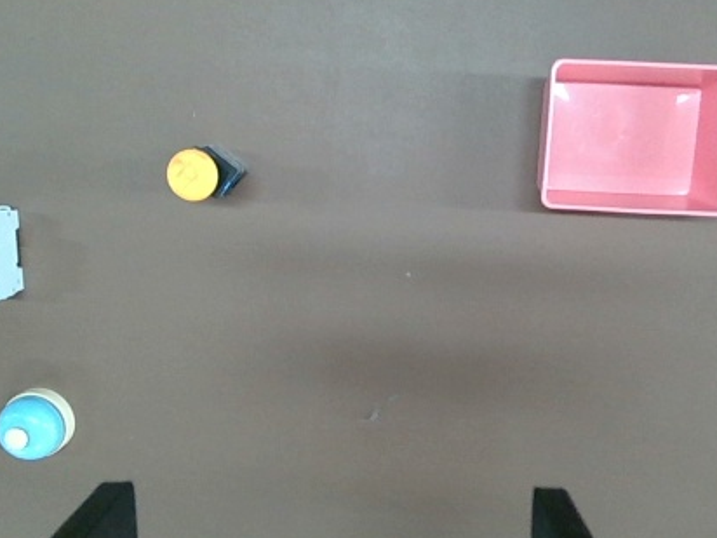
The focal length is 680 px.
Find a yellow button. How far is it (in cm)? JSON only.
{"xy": [194, 173], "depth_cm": 50.6}
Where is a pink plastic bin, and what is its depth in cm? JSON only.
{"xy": [643, 134], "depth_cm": 56.0}
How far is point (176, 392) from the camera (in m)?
0.62
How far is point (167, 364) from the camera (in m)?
0.62
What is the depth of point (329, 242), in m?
0.59
